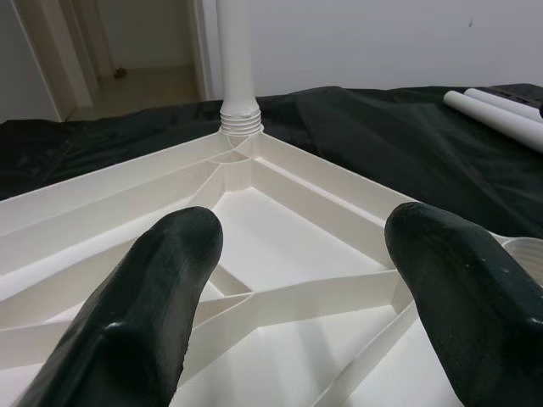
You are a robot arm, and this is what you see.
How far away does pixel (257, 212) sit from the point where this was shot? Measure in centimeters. around 32.7 centimeters
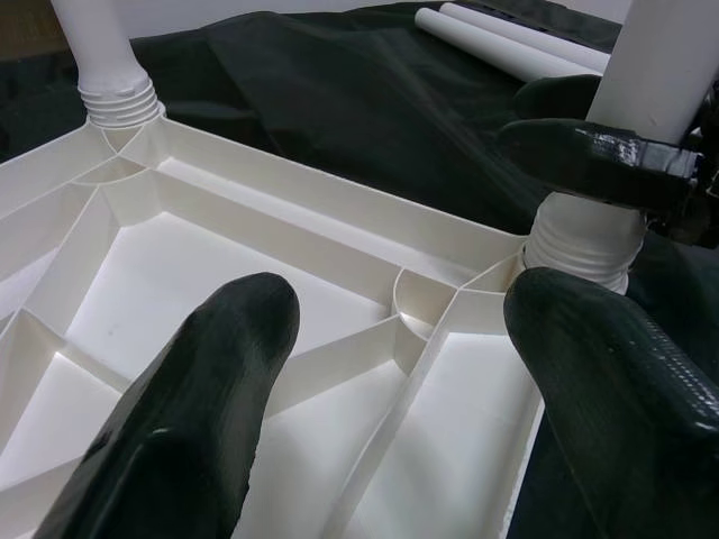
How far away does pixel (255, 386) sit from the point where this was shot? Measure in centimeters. around 7.8 centimeters
